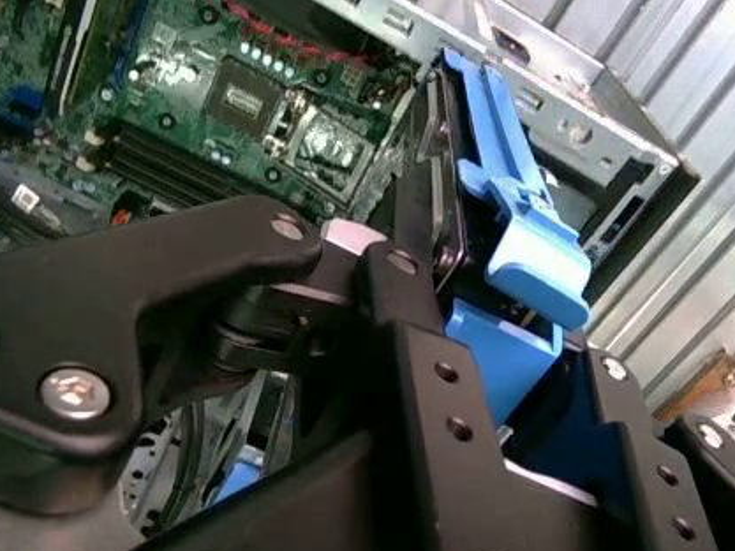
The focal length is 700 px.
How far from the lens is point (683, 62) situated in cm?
42.9

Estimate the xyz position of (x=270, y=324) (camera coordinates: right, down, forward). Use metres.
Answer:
(-0.014, 0.007, 0.105)

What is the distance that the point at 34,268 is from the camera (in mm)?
81

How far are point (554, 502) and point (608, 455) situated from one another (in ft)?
0.050

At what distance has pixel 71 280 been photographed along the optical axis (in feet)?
0.268

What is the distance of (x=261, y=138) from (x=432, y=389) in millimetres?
395

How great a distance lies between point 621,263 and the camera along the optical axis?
31.2 cm

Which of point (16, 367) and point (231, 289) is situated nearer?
point (16, 367)

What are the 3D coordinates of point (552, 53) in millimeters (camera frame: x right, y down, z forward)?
(112, -134, 420)

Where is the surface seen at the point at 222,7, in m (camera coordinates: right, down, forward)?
(-0.084, -0.157, 0.419)

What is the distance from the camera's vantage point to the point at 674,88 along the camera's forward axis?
438 millimetres

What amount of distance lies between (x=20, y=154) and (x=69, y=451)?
469mm

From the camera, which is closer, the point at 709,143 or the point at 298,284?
the point at 298,284

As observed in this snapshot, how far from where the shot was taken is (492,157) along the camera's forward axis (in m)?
0.176

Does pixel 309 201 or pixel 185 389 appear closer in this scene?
pixel 185 389

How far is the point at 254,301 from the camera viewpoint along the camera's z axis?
0.103 m

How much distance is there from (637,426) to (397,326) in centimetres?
4.6

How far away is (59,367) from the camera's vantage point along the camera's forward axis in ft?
0.231

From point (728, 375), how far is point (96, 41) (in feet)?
1.645

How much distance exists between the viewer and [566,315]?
0.130m

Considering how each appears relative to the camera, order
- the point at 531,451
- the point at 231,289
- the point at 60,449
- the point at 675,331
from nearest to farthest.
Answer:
the point at 60,449 → the point at 231,289 → the point at 531,451 → the point at 675,331

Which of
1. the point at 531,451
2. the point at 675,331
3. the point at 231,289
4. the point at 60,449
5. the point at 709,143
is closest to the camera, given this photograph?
the point at 60,449
